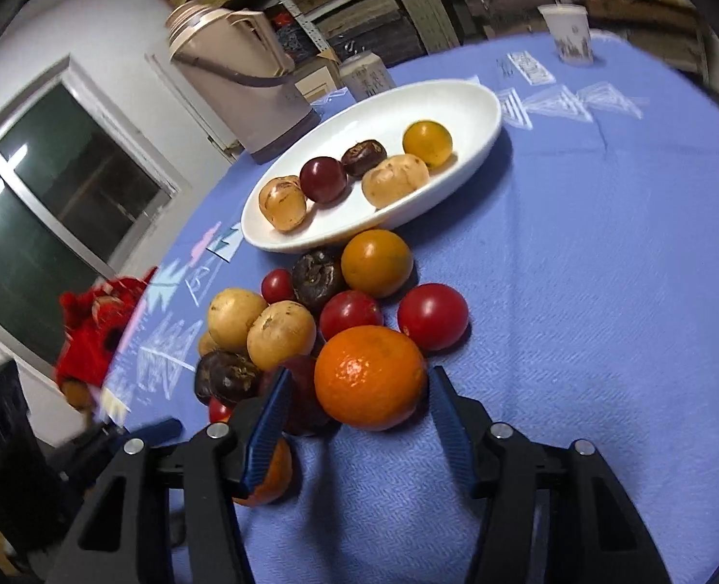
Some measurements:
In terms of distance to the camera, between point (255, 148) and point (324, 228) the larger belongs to point (255, 148).
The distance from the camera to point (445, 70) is 37.3 centimeters.
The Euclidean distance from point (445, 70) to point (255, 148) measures 36.6 centimeters.
